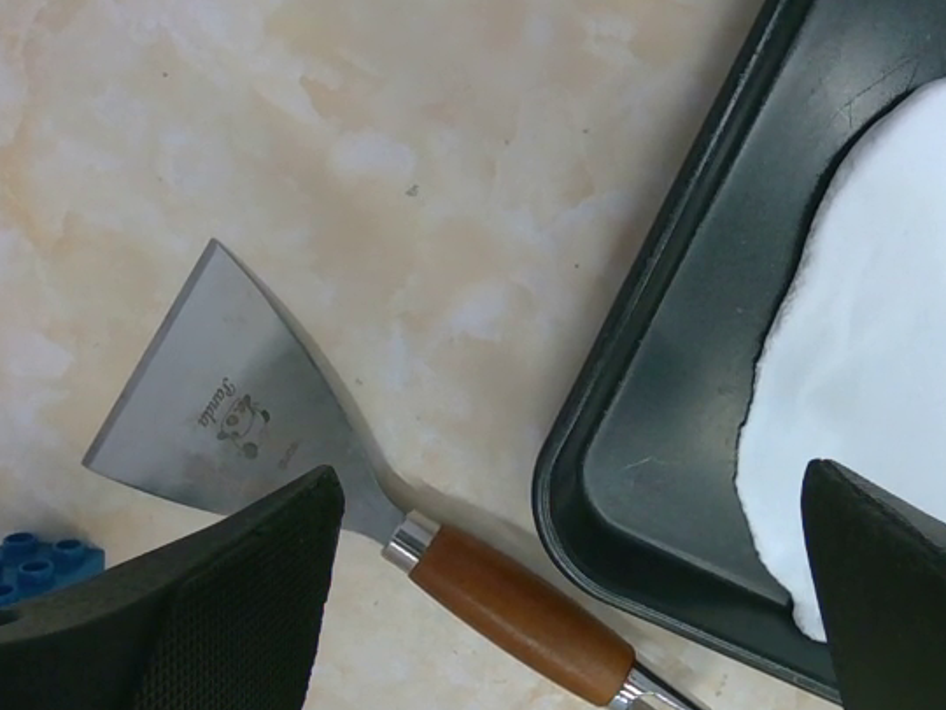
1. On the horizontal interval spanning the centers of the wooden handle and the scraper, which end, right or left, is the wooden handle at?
Right
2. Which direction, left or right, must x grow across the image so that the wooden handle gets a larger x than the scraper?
Right
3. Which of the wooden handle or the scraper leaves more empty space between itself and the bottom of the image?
The scraper
